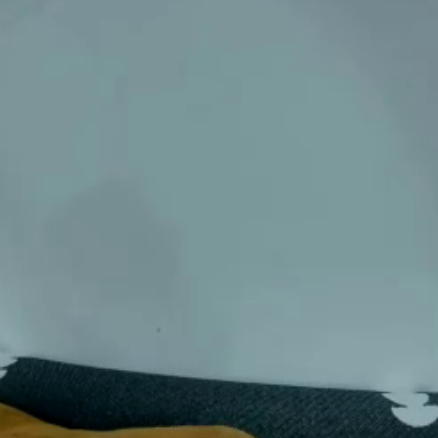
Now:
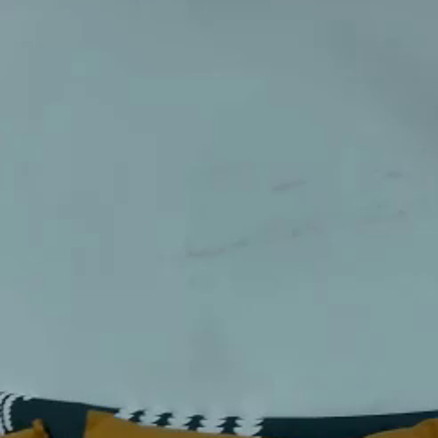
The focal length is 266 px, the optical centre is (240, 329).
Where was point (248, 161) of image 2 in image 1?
out of view
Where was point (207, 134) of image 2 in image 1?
out of view
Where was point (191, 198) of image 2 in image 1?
out of view
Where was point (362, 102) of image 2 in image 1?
out of view
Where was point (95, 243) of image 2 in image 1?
out of view
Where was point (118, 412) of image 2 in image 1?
out of view
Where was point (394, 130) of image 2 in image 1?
out of view
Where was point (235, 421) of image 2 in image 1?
out of view
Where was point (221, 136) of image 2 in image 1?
out of view
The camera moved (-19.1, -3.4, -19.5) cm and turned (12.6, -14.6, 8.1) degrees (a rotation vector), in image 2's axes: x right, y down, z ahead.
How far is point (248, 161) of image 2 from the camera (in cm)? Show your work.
Same point in image 1: out of view, so can't triangulate
Depth ≈ 30.6 cm
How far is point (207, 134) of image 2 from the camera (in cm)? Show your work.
Same point in image 1: out of view, so can't triangulate
Depth ≈ 30.2 cm
